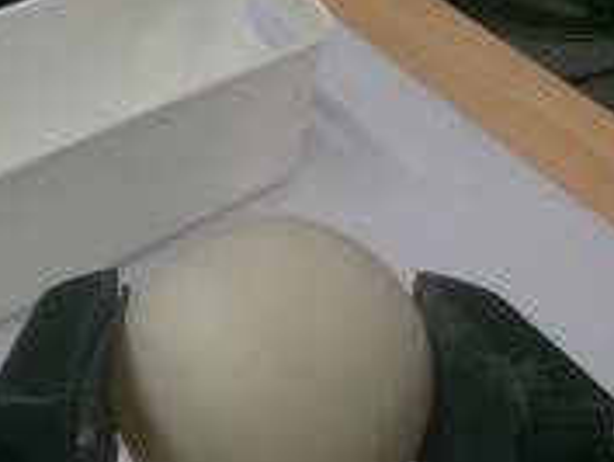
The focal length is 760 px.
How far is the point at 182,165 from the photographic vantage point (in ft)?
1.10

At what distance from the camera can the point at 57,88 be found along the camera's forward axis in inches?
14.76

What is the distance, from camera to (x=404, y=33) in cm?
54.3

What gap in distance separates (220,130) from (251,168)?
41 mm

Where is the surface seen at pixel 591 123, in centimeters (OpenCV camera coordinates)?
(17.0, -6.4, 49.8)

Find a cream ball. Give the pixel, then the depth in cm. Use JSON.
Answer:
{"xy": [272, 376], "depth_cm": 7.1}

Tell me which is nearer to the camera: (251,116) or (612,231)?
(251,116)

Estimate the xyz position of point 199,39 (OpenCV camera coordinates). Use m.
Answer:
(-0.060, -0.104, 0.417)

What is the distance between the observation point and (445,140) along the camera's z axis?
0.45 metres

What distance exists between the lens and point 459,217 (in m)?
0.41

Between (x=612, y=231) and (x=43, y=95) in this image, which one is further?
(x=612, y=231)

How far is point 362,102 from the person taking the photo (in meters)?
0.46

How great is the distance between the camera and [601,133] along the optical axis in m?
0.49

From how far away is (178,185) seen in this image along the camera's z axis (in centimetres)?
34.5

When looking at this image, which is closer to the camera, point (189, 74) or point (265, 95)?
point (265, 95)

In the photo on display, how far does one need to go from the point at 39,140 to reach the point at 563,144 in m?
0.31

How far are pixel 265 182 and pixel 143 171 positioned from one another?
8.4cm

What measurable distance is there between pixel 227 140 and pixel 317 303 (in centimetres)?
27.8
